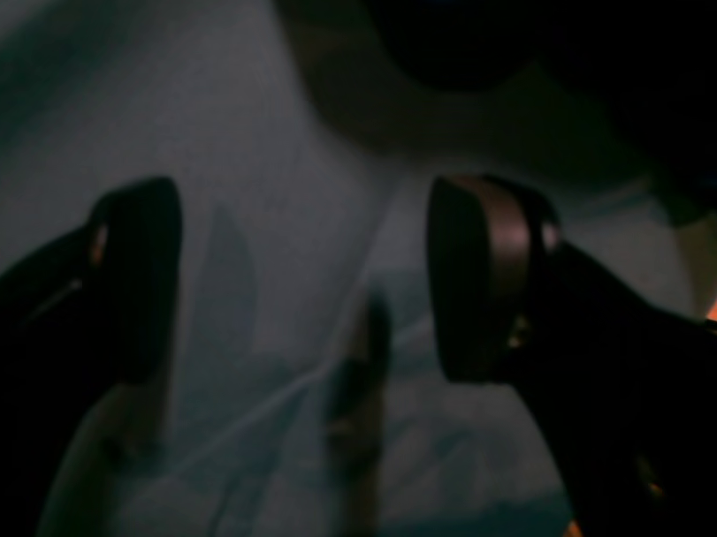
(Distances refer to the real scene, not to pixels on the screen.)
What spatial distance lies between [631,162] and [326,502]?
6.21 inches

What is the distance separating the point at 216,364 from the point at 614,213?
0.459ft

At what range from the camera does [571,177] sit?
6.22 inches

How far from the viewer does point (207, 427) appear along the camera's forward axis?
0.489 feet

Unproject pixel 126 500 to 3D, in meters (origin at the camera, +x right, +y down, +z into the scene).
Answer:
(-0.074, 0.074, 0.150)

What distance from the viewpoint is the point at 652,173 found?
168 mm

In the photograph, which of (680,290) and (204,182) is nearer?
(204,182)

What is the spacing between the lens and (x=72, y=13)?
0.320 ft

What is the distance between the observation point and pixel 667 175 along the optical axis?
170 mm

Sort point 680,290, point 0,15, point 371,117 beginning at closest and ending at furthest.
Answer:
1. point 0,15
2. point 371,117
3. point 680,290

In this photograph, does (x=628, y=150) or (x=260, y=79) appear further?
(x=628, y=150)

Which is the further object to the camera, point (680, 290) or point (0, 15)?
point (680, 290)

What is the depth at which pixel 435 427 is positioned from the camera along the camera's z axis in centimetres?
18.1

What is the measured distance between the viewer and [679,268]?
0.190 metres

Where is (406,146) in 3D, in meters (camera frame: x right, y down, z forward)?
(0.013, -0.034, 0.136)

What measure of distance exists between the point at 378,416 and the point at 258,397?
4.4 centimetres

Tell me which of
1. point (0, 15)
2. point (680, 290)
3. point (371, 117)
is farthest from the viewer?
point (680, 290)

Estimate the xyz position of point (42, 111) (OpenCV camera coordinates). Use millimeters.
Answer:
(-72, -36, 103)

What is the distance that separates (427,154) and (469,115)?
1.6 cm

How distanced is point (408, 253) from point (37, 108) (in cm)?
10.5

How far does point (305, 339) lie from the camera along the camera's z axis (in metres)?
0.149

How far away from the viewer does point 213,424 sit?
149mm

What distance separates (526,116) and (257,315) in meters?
0.099
